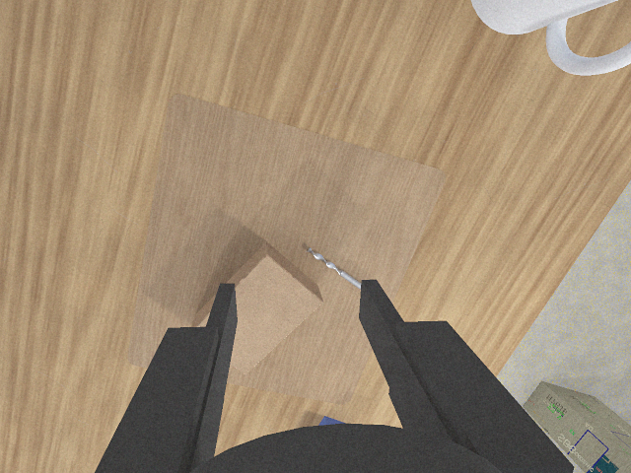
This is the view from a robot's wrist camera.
Move the jaws to point at the box seen at (265, 304): how far each way? (in mm) Number only. Positive means right and up.
[-18, -59]

How far to the left or right of where the gripper is pointing is the drill bit seen at (334, 267)? (in mm) Number only. Use signs: + is right.
42

Does the spot at pixel (169, 43) lie left or right of the jaws?
left

With 200 millimetres more along my pointing direction, would I still be short of the box seen at (265, 304)?
no

State the lateral offset of the spot at pixel (284, 170) with respect to the gripper tips. (in mm) Number only. Count right as positive.
-3

fingertips to the drill bit seen at (334, 267), forward component along the gripper's axis only? (in mm) Number only.
123

Along the line the hand is pointing, how far ahead of the fingertips does the spot at pixel (284, 170) lie? (in mm) Number only.
127

55 millimetres forward along the gripper axis — would that still leave it short of the spot at pixel (169, 43)?
yes

